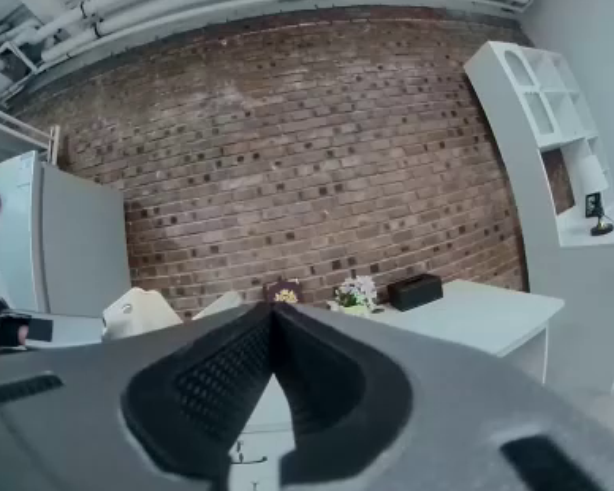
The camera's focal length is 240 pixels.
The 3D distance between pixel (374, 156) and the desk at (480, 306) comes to 80.5 cm.
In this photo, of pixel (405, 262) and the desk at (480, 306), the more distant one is pixel (405, 262).
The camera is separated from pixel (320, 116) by 109.8 cm.
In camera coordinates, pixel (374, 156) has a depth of 113.3 cm.
